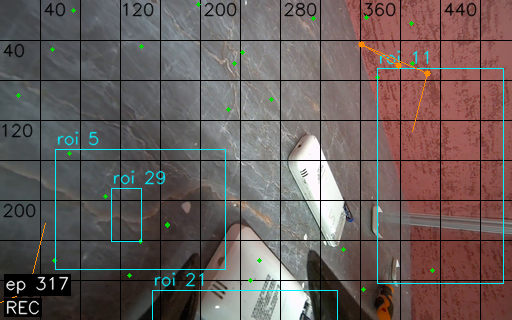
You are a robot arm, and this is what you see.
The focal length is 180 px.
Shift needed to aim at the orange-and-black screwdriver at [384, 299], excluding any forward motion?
right by 246 mm, down by 281 mm
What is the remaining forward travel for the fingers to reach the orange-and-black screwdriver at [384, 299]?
125 mm
